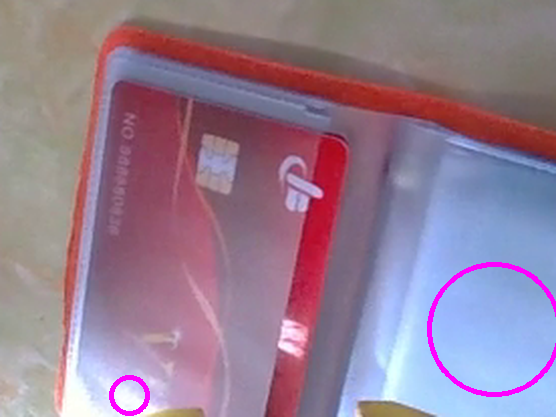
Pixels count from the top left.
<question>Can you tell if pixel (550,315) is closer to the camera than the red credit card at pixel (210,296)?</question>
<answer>yep</answer>
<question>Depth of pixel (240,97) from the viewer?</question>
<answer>152 mm</answer>
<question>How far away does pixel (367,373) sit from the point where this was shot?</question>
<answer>154 mm</answer>
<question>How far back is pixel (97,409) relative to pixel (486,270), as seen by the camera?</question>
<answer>49 mm</answer>
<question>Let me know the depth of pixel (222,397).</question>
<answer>169 mm</answer>
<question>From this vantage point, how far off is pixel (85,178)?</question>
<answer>184 mm</answer>
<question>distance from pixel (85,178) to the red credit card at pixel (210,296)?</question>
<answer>45 mm</answer>
